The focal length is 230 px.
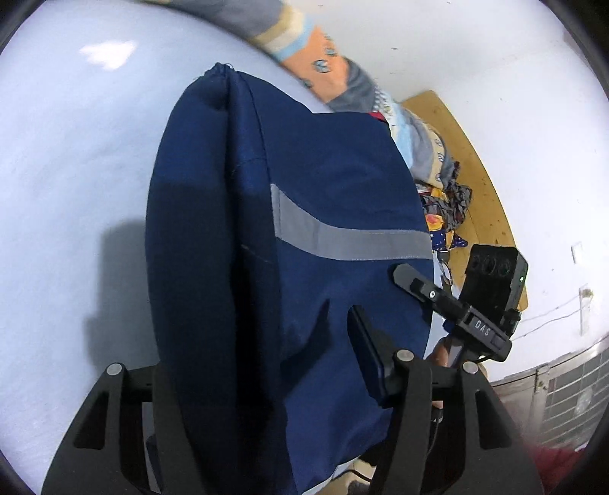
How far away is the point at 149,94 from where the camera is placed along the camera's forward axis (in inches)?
6.33

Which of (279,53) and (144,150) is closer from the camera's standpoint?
(144,150)

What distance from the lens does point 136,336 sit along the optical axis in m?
0.109

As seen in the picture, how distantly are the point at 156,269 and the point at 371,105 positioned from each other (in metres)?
0.670

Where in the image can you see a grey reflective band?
[343,236]

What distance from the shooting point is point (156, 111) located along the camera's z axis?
0.536 ft

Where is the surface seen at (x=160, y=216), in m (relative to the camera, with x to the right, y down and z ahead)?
(-0.043, -0.011, 0.065)

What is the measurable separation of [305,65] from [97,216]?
0.513m

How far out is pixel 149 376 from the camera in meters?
0.062

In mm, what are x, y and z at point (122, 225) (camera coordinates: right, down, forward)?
(-113, -16, 123)

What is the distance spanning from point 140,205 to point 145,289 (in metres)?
0.059

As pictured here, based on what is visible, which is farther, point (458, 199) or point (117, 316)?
point (458, 199)

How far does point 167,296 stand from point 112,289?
86mm

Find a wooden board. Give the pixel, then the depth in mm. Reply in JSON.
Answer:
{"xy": [476, 160], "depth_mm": 858}

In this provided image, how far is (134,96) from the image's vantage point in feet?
0.484

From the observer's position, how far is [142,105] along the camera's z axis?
0.152 m

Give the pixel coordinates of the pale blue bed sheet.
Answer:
(69,160)

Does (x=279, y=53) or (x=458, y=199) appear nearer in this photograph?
(x=279, y=53)

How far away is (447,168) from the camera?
755 mm

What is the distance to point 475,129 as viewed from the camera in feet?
2.957
